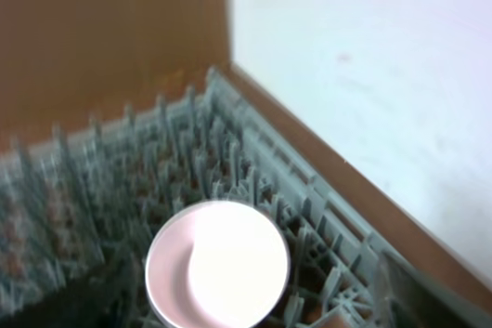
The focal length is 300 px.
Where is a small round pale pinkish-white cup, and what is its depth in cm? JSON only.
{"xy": [218, 261], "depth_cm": 30.1}
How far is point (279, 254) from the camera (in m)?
0.271
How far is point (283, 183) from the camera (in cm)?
43.7
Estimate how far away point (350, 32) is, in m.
0.417
